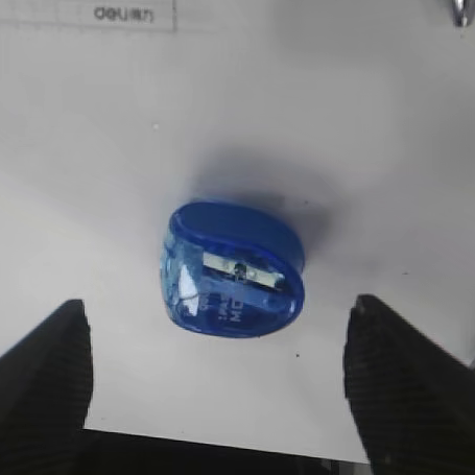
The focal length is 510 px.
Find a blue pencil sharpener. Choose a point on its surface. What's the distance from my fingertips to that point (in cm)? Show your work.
Where the fingertips would meet: pixel (215, 311), depth ≈ 12.1 cm
Blue pencil sharpener: pixel (233, 260), depth ≈ 13.4 cm
Ahead = object depth - fingertip depth = 13.4 - 12.1 = 1.3 cm
Right of the fingertips ≈ 0.5 cm
Down from the fingertips ≈ -1.1 cm
Distance = √(ahead² + right² + down²) = √(1.3² + 0.5² + (-1.1)²) = 1.8 cm
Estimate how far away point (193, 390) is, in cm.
19.4
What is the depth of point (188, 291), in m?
0.141
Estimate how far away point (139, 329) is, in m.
0.179
